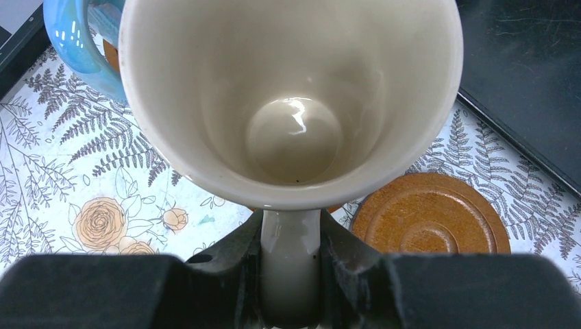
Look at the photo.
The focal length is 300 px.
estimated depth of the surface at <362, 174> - 0.077 m
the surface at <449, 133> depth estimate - 0.224 m
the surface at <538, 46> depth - 0.233 m
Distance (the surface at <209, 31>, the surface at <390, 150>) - 0.077 m
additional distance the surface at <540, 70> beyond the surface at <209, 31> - 0.122 m
